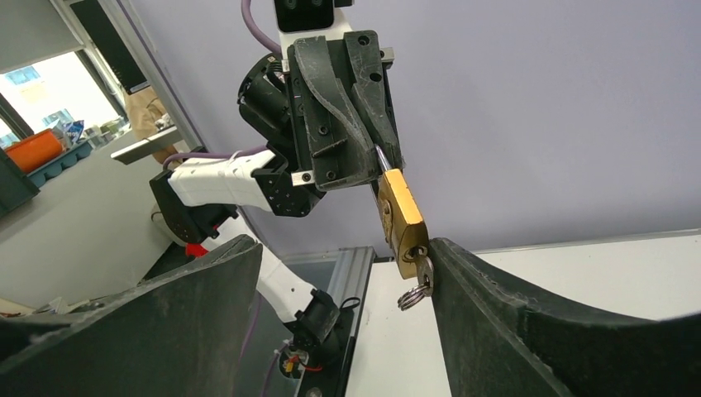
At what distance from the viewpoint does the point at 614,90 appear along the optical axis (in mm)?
572

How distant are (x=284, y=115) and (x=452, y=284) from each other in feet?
0.787

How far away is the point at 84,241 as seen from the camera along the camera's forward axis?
84.00 inches

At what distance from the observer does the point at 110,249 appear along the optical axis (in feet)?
7.451

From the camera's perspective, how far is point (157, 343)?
0.219ft

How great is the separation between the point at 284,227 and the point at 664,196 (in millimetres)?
808

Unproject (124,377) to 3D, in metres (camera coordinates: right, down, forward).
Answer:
(-0.037, 0.030, 0.059)

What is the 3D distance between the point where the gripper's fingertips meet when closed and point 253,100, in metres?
0.211

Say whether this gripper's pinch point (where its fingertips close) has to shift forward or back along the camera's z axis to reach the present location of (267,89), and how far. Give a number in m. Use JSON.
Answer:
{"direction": "forward", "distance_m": 0.158}

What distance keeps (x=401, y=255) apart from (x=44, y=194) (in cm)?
252.7

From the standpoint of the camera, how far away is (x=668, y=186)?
645 millimetres

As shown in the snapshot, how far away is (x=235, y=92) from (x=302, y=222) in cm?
35.2

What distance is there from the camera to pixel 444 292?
0.118m

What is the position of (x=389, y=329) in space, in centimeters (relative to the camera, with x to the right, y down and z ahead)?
(8.1, 25.5, 68.4)

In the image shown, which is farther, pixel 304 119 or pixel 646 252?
pixel 646 252

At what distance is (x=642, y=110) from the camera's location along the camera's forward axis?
58.1 centimetres

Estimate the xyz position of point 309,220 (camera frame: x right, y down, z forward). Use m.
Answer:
(-0.096, 0.059, 0.895)

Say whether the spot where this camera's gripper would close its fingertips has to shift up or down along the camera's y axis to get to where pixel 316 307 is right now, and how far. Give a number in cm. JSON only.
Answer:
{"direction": "down", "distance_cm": 16.7}

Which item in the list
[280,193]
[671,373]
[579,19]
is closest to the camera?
[671,373]

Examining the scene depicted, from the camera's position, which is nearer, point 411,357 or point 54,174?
point 411,357

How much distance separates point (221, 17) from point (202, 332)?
26.61 inches

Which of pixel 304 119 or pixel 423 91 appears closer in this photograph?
pixel 304 119

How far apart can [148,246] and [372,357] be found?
7.893 feet

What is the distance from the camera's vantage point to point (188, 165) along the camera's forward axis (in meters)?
0.486

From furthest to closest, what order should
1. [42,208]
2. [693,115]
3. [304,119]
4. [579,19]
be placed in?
[42,208], [693,115], [579,19], [304,119]

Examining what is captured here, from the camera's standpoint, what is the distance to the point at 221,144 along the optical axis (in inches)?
31.39

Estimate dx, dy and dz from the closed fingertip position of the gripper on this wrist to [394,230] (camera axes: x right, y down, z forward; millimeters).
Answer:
(20, -6, -17)
